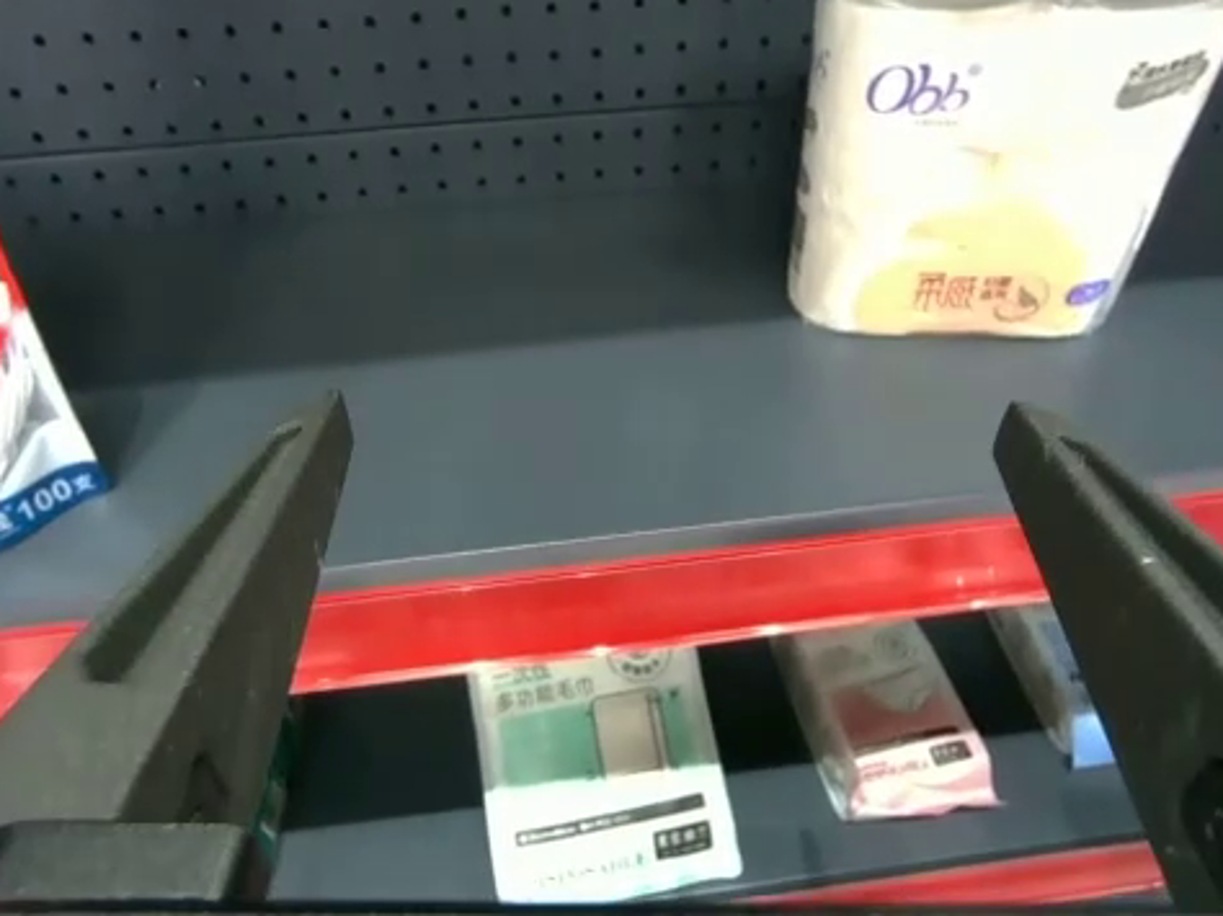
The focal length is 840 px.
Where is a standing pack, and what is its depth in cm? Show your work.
Location: (1004, 156)
Edges: (801, 162), (1175, 162)
Apparent size = 1175 - 801 = 374 px
Real size ≈ 15.3 cm
Depth = focal length * real size / apparent size = 840 * 15.3 / 374 = 34.4 cm
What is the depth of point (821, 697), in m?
0.68
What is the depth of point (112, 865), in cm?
6.0
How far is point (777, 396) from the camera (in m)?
0.38
